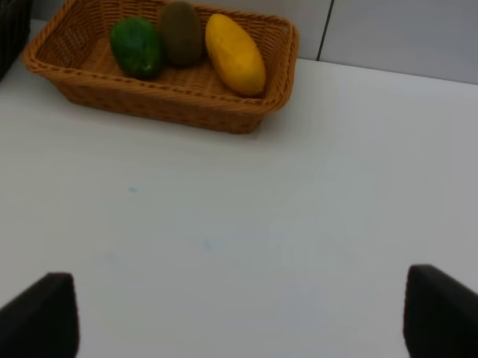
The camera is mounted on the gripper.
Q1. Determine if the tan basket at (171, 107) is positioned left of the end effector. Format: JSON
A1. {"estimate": true}

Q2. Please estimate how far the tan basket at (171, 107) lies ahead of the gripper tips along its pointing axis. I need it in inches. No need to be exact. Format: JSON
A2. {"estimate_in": 17}

